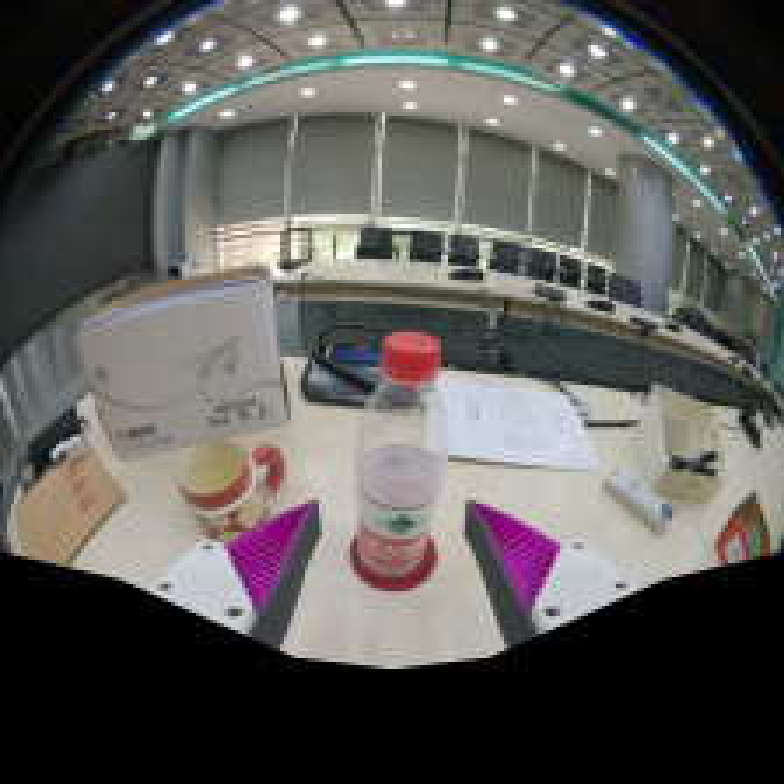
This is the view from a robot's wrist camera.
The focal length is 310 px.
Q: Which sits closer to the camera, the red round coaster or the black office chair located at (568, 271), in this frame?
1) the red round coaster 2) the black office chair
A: 1) the red round coaster
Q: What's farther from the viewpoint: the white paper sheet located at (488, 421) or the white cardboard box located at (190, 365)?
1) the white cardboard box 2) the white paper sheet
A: 2) the white paper sheet
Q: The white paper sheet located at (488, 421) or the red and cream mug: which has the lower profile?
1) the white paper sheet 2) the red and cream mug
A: 1) the white paper sheet
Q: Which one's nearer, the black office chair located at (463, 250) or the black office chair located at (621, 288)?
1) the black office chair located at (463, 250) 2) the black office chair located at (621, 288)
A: 2) the black office chair located at (621, 288)
